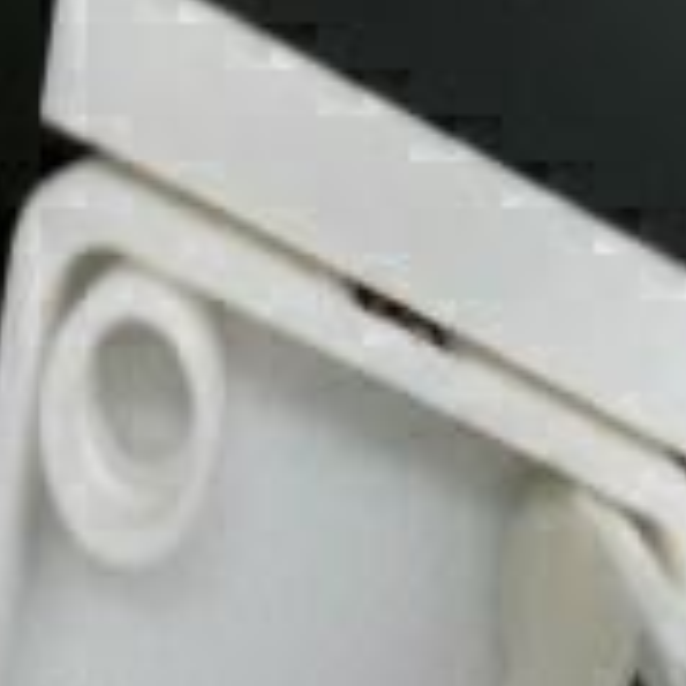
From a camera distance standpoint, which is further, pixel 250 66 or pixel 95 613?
pixel 95 613

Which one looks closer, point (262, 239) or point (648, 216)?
point (262, 239)

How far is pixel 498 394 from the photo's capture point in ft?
0.604

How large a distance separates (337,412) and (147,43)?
2.53 inches

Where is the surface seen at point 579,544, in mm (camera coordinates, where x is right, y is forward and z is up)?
(48, 181, -23)

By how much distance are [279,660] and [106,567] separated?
0.041m

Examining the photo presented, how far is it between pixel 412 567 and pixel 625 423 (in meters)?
0.055

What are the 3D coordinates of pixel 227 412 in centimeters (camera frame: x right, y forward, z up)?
(-2.6, 20.9, -0.9)

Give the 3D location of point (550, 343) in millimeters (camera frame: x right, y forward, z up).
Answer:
(43, 185, 0)

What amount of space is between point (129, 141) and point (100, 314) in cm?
2.0

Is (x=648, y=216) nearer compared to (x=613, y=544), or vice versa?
(x=613, y=544)

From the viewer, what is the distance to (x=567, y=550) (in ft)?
0.605

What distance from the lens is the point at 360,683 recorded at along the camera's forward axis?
218mm

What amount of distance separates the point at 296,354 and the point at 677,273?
0.275 feet

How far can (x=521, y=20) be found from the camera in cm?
20.6

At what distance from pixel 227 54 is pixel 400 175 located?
36mm

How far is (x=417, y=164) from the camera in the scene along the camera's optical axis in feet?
0.589

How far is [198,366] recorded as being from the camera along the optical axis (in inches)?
7.17

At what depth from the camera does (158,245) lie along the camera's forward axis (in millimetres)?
180

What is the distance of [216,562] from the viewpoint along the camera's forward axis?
8.39 inches

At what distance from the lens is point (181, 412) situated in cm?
20.6
